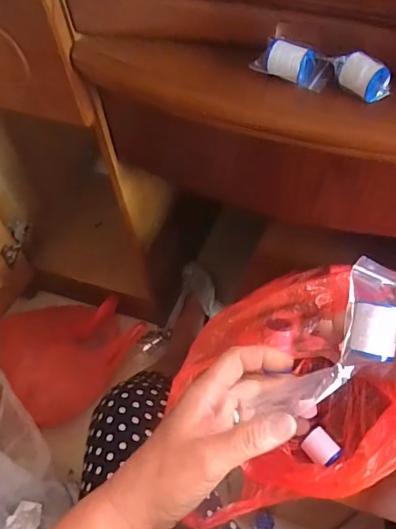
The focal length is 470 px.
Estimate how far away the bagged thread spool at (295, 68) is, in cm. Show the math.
Edges: (261, 53), (330, 78)
Actual size ≈ 6.7 cm
Apparent size = sqrt((330 - 261)^2 + (78 - 53)^2) = 73 px
Depth = focal length * actual size / apparent size = 470 * 6.7 / 73 = 43.1 cm
